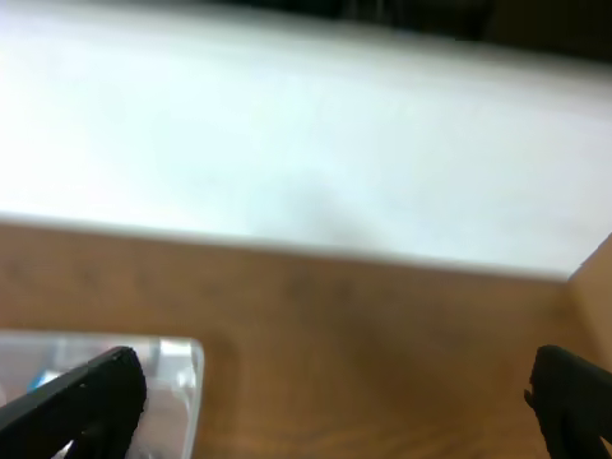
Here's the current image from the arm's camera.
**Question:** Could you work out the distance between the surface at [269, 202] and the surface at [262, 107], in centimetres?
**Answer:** 17.3

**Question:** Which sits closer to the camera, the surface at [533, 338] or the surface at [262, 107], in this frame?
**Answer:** surface at [262, 107]

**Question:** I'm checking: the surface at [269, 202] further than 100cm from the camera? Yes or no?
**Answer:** no

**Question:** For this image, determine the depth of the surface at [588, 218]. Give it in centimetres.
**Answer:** 68.5

